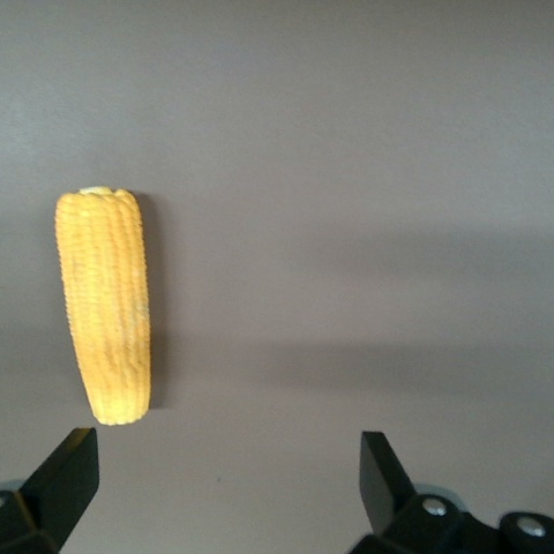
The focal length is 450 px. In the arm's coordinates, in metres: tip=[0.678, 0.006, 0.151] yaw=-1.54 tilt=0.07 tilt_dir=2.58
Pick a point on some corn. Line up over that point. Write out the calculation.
Corn: at (107, 306)
Where the gripper would land: (253, 325)
Offset right in the image ≈ -0.085 m
Offset up in the image ≈ 0.026 m
Image right, in the arm's axes = (cos(yaw), sin(yaw)) = (cos(-1.54), sin(-1.54)) = (0.031, -1.000)
Image up, in the arm's axes = (-sin(yaw), cos(yaw)) = (1.000, 0.031)
Move = offset right × image right + offset up × image up = -0.085 × (0.031, -1.000) + 0.026 × (1.000, 0.031) = (0.023, 0.086) m
Goal = tip + move = (0.678, 0.006) + (0.023, 0.086) = (0.701, 0.092) m
Distance to move = √(0.023² + 0.086²) = 0.089 m
Lined up already (within 0.02 m)? 0.089 ≥ 0.02, so no
